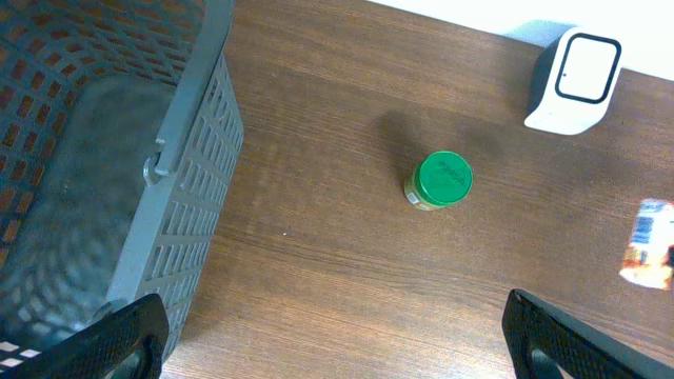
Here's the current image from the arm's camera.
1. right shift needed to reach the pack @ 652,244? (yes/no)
Yes
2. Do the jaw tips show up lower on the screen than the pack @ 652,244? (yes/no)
Yes
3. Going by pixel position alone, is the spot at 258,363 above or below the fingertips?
Below
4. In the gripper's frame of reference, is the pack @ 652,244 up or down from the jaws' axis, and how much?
11.8 cm down
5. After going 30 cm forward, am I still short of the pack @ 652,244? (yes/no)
No
